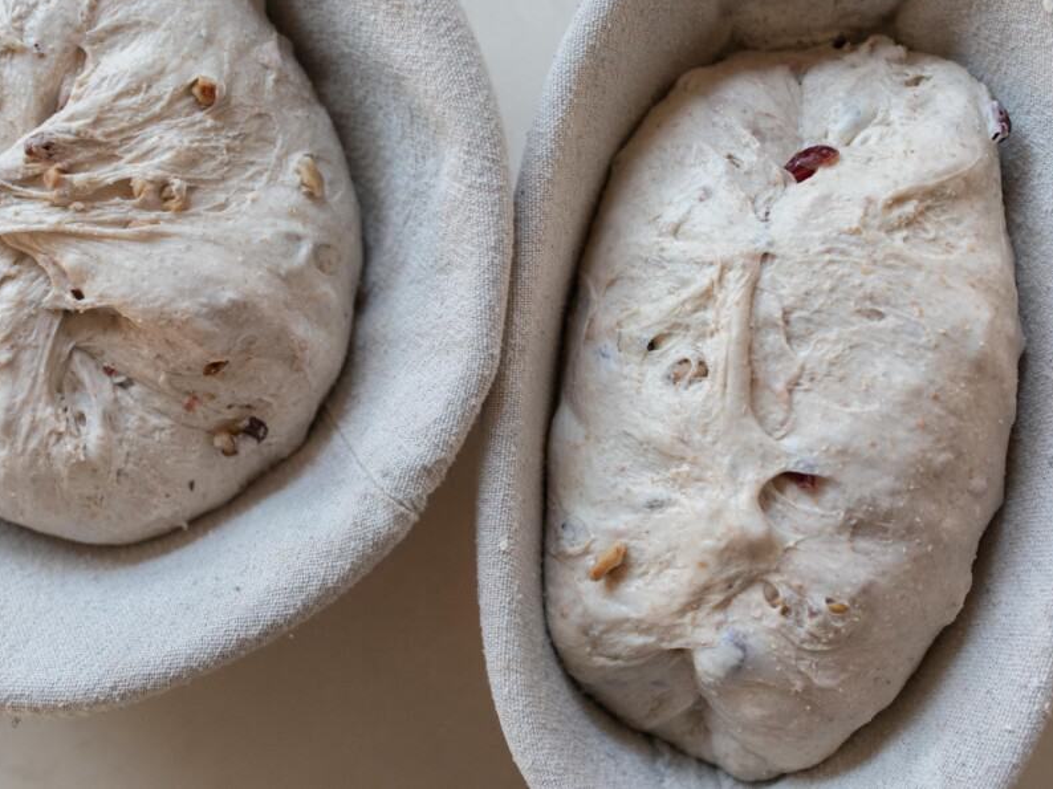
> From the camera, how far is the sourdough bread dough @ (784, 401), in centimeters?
53.5cm
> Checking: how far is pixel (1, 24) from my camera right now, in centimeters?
54.5cm
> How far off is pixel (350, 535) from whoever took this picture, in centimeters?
53.9cm
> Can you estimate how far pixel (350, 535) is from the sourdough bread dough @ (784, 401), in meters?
0.129m
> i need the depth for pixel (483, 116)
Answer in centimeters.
54.7cm
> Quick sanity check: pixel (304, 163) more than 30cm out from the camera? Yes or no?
yes
